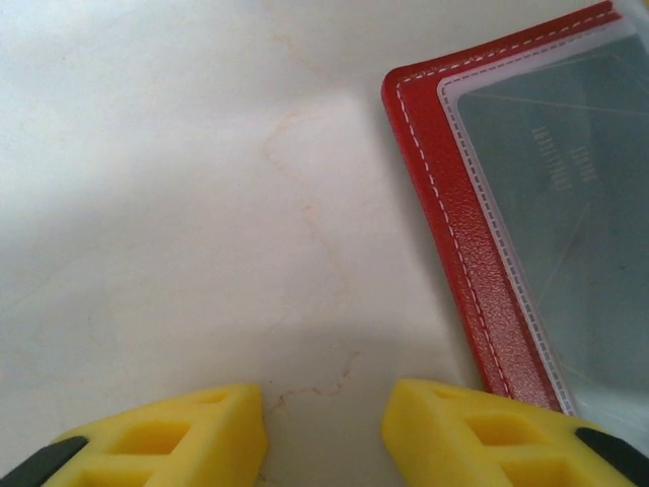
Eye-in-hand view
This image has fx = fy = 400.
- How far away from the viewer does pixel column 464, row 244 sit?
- 3.4 inches
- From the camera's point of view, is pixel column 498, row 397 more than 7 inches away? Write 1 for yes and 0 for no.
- 0
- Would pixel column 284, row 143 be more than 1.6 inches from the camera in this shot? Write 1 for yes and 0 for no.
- 1
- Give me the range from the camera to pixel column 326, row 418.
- 3.4 inches
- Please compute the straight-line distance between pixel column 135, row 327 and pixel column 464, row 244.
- 3.0 inches
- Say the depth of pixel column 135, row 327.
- 3.5 inches
